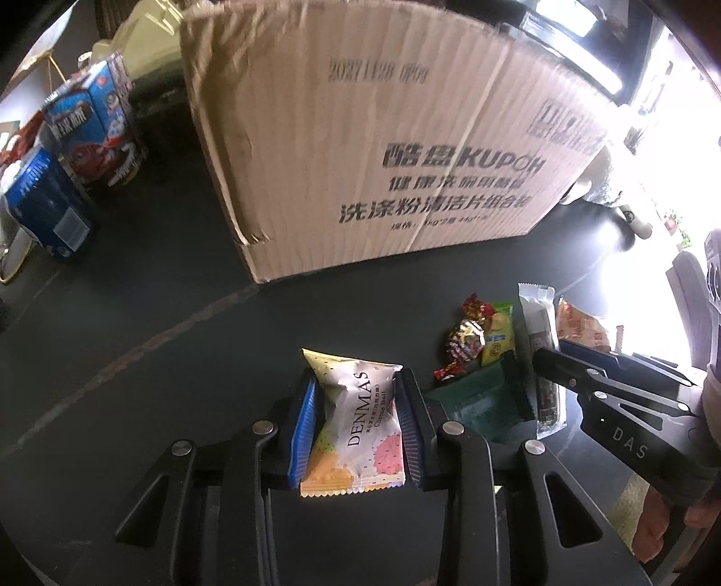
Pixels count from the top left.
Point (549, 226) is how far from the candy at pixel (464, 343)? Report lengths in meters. 0.193
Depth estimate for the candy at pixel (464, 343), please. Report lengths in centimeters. 15.6
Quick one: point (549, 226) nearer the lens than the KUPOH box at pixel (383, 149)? no
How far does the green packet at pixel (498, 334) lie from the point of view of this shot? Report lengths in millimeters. 166
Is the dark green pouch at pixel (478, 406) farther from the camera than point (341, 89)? yes
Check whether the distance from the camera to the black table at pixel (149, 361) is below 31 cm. yes
